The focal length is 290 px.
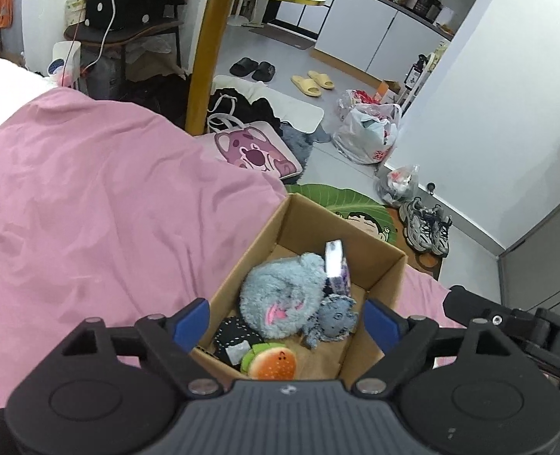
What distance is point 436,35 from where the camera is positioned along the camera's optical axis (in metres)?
1.544

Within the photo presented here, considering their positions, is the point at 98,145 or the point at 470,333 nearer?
the point at 470,333

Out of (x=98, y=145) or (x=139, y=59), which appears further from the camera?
(x=139, y=59)

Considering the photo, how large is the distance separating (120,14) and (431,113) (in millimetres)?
1309

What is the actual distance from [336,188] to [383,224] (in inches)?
9.79

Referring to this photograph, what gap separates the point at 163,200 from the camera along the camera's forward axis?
0.365m

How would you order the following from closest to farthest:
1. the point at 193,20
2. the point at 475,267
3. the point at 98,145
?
the point at 98,145, the point at 193,20, the point at 475,267

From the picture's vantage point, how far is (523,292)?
1.000 m

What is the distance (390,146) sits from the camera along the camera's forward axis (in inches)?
48.71

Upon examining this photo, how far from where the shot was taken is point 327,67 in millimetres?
2001

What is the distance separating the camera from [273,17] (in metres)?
2.335

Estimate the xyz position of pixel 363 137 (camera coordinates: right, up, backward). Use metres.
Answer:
(0.371, 0.404, -1.200)

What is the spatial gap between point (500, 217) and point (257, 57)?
6.113ft

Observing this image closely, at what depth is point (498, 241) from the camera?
125.3cm

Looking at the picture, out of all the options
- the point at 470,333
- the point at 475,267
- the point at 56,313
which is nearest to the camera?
the point at 470,333

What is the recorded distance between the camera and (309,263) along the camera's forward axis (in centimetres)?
29.2

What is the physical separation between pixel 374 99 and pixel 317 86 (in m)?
0.359

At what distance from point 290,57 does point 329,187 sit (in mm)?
1403

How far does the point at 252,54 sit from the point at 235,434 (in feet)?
7.241

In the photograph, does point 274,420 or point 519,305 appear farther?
point 519,305

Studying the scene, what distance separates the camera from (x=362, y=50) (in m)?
1.893

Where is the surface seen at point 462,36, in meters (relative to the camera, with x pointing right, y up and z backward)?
(0.733, 0.785, -0.789)

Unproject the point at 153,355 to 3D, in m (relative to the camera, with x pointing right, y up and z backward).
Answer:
(-0.038, -0.038, -0.074)
